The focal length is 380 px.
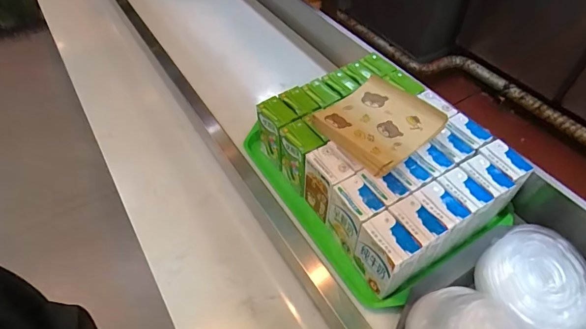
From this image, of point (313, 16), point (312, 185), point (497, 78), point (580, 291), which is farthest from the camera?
point (497, 78)

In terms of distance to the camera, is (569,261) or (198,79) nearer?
(569,261)

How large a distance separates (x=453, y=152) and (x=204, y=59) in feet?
2.496

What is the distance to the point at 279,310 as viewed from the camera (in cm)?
63.7

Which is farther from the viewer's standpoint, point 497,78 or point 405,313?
point 497,78

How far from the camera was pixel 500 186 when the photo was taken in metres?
0.503

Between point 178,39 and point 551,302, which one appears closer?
point 551,302

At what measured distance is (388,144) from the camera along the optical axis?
1.739ft

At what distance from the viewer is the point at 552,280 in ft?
1.493

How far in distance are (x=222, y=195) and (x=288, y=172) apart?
199mm

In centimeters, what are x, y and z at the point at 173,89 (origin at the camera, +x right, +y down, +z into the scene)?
(-27.3, -17.3, 87.0)

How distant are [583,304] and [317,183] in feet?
1.148

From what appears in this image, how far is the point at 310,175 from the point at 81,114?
1.676 metres

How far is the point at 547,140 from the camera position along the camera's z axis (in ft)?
5.830

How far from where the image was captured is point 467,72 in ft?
6.767

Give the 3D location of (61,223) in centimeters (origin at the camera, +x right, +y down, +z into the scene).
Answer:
(-114.1, 28.9, 187.2)

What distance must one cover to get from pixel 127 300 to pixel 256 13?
1454mm

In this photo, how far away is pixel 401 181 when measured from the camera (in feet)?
1.689

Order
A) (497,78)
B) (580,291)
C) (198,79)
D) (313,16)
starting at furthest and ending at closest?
(497,78)
(198,79)
(313,16)
(580,291)

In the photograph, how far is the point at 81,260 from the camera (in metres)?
1.821

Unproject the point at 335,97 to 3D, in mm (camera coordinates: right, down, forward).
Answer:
(70, -110, 630)

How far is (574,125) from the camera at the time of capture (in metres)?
1.709

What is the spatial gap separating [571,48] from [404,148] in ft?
5.568
